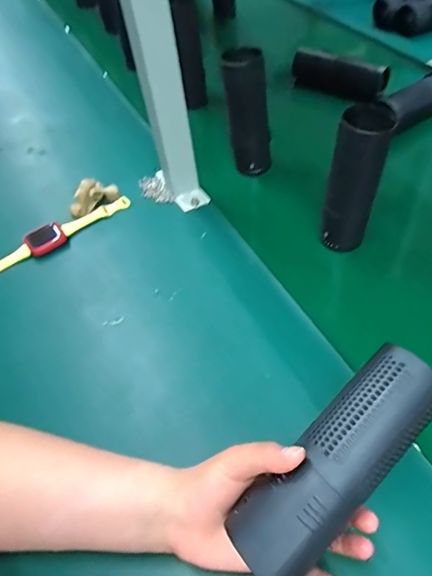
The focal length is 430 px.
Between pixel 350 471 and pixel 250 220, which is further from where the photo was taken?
pixel 250 220

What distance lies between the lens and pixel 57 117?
74.3cm

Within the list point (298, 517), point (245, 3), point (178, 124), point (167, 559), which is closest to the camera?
point (298, 517)

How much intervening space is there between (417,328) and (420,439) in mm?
195

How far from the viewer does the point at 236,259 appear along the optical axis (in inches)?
20.57

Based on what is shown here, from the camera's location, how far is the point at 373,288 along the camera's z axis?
31.36 inches

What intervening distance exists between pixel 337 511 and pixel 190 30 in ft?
2.40

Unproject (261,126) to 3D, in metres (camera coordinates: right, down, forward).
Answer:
(0.063, -0.222, 0.570)

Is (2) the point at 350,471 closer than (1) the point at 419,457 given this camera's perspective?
Yes

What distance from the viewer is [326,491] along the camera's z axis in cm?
26.3

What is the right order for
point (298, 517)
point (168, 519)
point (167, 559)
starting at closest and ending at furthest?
point (298, 517) → point (168, 519) → point (167, 559)

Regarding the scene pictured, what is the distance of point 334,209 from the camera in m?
0.48

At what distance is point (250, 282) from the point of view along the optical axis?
1.707ft

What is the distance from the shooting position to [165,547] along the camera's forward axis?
12.18 inches

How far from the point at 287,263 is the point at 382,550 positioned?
46.5 centimetres

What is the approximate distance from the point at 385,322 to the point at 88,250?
546mm

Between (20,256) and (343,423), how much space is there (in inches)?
17.13

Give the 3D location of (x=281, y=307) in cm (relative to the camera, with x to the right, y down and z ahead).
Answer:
(8.1, 2.3, 53.0)

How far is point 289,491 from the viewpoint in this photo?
269mm

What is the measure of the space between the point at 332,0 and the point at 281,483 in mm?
1223

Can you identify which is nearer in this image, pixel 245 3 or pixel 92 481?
pixel 92 481

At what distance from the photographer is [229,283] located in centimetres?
51.2

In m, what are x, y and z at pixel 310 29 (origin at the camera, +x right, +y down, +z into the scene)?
(0.262, -0.723, 1.134)
